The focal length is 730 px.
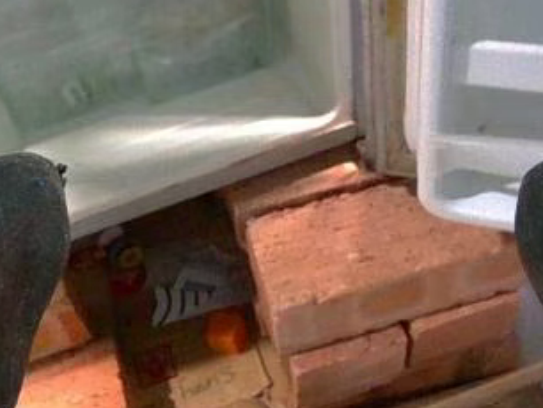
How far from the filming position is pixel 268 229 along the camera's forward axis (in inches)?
22.55

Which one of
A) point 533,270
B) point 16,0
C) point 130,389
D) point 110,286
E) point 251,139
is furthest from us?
point 110,286

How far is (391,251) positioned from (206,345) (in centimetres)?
25.5

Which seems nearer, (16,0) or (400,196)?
(16,0)

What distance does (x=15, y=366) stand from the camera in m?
0.086

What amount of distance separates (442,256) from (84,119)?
30.4cm

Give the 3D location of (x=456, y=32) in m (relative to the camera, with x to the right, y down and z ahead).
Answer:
(0.092, -0.085, 0.357)

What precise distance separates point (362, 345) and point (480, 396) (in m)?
0.122

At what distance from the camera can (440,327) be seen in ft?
1.916

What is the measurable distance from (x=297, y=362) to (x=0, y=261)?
510 millimetres

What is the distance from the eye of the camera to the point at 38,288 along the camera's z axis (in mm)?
92

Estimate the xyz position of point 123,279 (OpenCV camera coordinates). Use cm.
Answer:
(-16.0, 8.0, 78.3)

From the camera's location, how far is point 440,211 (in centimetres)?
44.3

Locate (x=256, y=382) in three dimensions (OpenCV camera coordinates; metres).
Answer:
(-0.015, 0.165, 0.691)

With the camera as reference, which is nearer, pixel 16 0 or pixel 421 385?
pixel 16 0

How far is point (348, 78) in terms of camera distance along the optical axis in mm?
542

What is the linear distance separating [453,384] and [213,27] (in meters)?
0.370

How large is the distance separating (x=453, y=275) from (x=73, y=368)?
0.339 meters

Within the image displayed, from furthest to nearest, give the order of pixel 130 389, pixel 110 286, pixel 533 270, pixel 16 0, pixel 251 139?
1. pixel 110 286
2. pixel 130 389
3. pixel 251 139
4. pixel 16 0
5. pixel 533 270

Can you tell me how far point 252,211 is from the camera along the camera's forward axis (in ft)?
1.923

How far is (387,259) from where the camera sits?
543 millimetres

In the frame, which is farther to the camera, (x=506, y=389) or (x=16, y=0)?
(x=506, y=389)

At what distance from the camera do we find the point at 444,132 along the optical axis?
0.400m
